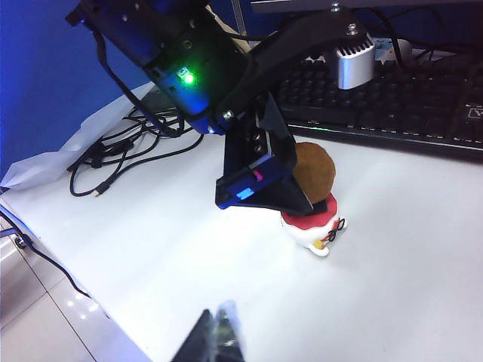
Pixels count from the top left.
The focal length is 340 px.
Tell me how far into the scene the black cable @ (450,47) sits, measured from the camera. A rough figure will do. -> Maybe 0.51 meters.
